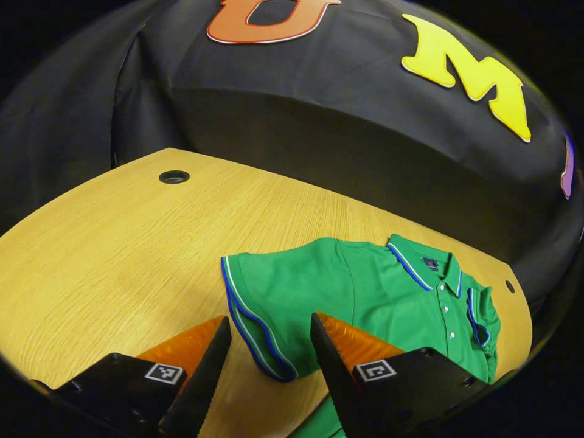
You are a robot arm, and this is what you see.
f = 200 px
Input: Please compare the green polo shirt at (359, 292) and the point at (197, 305) and say which is nearer to the camera.
Output: The closer one is the point at (197, 305).
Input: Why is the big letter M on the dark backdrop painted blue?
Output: The letter M is actually yellow, not blue.
Input: I'd like the distance from the camera to the wooden table at (115, 243).
Output: The camera is 13.0 cm from the wooden table at (115, 243).
Input: Of the two, the point at (308, 118) and the point at (128, 281), which is closest to the camera?
Output: Looks like the point at (128, 281).
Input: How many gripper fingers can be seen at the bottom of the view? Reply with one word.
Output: Two
Input: What's the camera depth reading for the point at (192, 146)?
Output: The depth is 36.5 cm.
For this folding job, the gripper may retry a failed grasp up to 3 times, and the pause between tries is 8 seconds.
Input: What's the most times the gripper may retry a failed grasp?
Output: 3 times
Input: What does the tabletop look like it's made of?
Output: Wood or wood laminate
